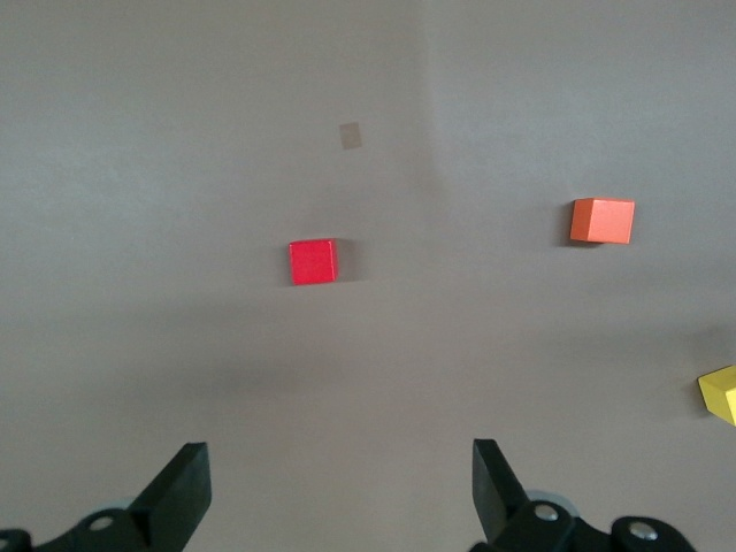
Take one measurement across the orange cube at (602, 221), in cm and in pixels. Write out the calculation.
True size ≈ 5.0 cm
Opposite edges: (601, 242), (604, 197)
Size in pixels = sqrt((604 - 601)^2 + (242 - 197)^2) = 45 px
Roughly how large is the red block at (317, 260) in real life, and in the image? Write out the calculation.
True size ≈ 5.3 cm
Opposite edges: (291, 263), (337, 259)
Size in pixels = sqrt((337 - 291)^2 + (263 - 259)^2) = 46 px
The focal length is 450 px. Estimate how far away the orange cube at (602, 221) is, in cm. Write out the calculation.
Distance = focal length * true size / size in pixels = 450 * 5.0 / 45 = 50.0 cm
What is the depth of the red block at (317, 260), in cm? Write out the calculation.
Distance = focal length * true size / size in pixels = 450 * 5.3 / 46 = 51.8 cm
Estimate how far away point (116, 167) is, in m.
0.541
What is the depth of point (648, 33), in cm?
51.6
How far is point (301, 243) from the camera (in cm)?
51.1
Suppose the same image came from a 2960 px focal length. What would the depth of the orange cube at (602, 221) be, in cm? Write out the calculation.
Distance = focal length * true size / size in pixels = 2960 * 5.0 / 45 = 328.9 cm
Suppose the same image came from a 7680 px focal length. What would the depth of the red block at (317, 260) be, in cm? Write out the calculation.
Distance = focal length * true size / size in pixels = 7680 * 5.3 / 46 = 884.9 cm
